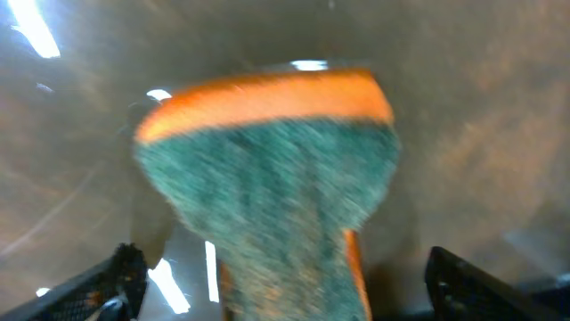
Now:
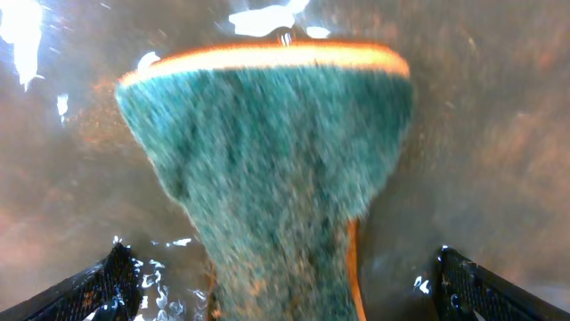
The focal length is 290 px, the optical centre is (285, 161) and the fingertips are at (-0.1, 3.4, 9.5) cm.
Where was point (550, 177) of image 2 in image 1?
[493, 179]
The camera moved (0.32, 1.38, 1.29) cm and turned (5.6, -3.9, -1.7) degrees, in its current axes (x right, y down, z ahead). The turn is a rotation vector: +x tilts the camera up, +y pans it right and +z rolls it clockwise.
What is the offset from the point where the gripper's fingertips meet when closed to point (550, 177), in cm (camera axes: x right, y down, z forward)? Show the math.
In image 1: (493, 179)
Lens distortion: small
Corrected for the turn = (493, 179) rotated by (-5.6, 3.9, 1.7) degrees = (526, 216)
Parallax in y = 216 - 177 = 39 px
Pixels from centre = 216 - 161 = 55 px
Depth = (focal length * move down - pixels from centre * move ahead) / parallax = (290 * 1.38 - 55 * 1.29) / 39 = (400.2 - 70.95) / 39 = 329.25 / 39 = 8.4 cm
Right of the camera = (x - centre x) * depth / focal length = (550 - 285) * 8.4 / 290 = 7.7 cm
Down from the camera = (y - centre y) * depth / focal length = (177 - 161) * 8.4 / 290 = 0.5 cm
Offset = (right, down, depth) - fingertips = (7.7, 0.5, 8.4) - (-0.1, 3.4, 9.5) = (7.8, -2.9, -1.1) cm
If I closed now, would that point be between the fingertips? no
